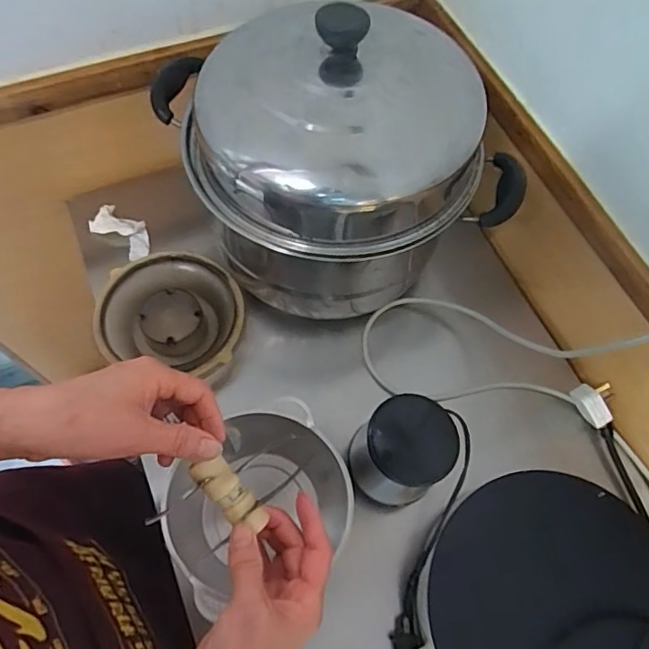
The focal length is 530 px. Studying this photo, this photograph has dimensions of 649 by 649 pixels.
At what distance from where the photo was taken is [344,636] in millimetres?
556

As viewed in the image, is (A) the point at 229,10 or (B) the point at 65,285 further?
(B) the point at 65,285

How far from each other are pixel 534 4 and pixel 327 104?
472 mm

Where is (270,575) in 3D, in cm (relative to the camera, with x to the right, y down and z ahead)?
(-4.2, 19.4, 41.1)

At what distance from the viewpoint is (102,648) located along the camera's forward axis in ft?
1.348

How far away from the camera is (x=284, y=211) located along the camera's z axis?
495mm

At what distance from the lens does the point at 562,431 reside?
66.2cm

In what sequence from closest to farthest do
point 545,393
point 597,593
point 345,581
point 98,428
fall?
point 98,428 → point 597,593 → point 345,581 → point 545,393

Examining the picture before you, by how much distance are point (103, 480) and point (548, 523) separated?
0.531 meters

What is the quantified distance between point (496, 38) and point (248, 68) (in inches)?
17.50

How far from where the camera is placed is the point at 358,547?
61.3cm

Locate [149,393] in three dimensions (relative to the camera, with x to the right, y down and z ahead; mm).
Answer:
(-116, 46, 353)

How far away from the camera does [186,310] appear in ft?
2.143

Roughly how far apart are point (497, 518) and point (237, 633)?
31.1 cm

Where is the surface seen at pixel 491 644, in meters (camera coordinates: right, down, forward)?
(0.160, 0.306, 0.509)

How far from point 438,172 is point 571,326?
342mm

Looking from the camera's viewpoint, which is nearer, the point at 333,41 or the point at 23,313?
the point at 333,41

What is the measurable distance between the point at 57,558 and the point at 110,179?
520mm

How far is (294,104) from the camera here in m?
0.465

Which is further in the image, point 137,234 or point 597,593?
point 137,234

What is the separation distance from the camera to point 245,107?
47.7 centimetres

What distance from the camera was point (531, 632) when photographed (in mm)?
515

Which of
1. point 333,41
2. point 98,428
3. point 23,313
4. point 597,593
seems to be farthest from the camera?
point 23,313
